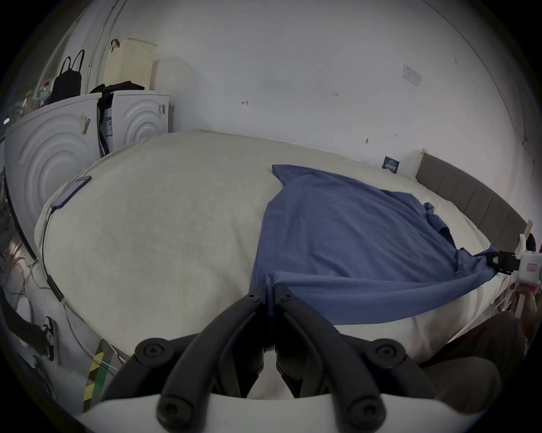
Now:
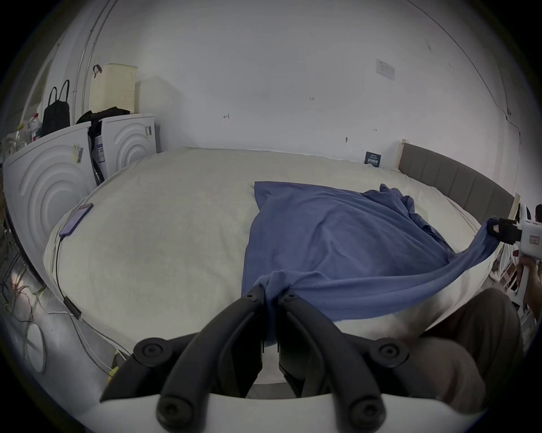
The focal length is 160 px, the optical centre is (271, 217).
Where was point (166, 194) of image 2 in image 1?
[171, 171]
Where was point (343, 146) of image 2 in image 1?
[362, 148]
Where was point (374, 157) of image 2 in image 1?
[392, 163]
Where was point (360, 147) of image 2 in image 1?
[379, 151]
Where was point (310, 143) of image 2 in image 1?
[329, 139]
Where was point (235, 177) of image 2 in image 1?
[250, 161]
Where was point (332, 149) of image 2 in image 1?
[351, 149]
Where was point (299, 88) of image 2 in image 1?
[323, 82]
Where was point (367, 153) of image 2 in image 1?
[386, 158]
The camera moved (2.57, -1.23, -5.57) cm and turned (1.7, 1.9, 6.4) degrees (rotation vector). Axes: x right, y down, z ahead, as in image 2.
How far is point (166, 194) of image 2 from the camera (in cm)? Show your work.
Same point in image 1: (171, 171)
Lens distortion: too large to triangulate
Depth by eye ≈ 39.1 cm
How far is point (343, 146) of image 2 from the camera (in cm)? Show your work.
Same point in image 1: (362, 148)
Lens distortion: too large to triangulate
Depth by eye ≈ 118.5 cm
